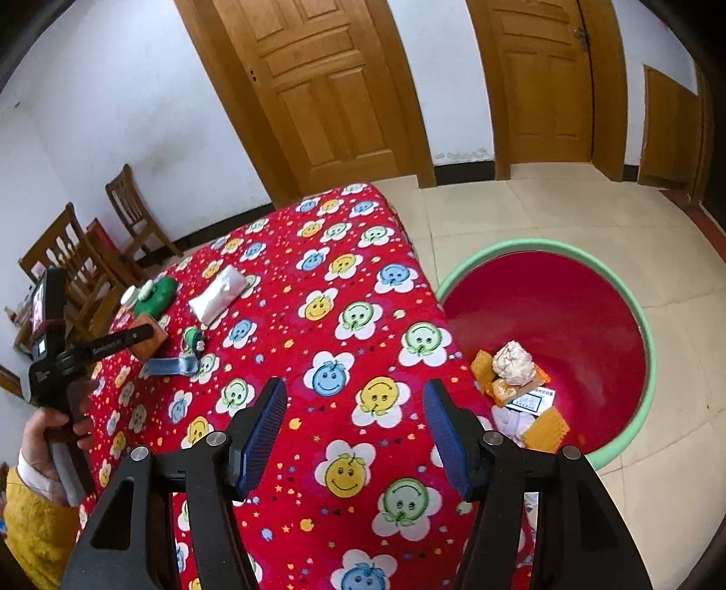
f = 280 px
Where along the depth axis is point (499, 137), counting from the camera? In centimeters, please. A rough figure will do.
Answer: 112 cm.
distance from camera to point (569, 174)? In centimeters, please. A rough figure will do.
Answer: 120 cm.
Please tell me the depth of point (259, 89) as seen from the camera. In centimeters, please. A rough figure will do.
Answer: 119 cm.
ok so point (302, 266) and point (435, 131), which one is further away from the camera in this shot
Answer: Point (435, 131).
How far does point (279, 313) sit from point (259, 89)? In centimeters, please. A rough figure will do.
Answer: 167 cm.
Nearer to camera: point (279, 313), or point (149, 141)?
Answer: Point (279, 313).
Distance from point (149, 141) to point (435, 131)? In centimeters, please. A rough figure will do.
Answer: 176 cm.
